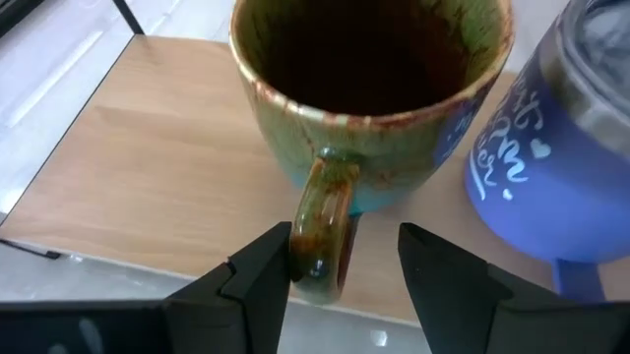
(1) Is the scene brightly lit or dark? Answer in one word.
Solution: Bright
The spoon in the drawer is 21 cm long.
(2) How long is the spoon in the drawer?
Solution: 21 cm
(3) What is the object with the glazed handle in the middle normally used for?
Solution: It is normally used for drinking hot drinks such as coffee or tea.
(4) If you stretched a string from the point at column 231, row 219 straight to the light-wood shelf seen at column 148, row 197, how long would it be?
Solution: around 0.065 m
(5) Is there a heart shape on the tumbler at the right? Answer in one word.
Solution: Yes
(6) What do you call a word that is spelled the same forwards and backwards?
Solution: A palindrome
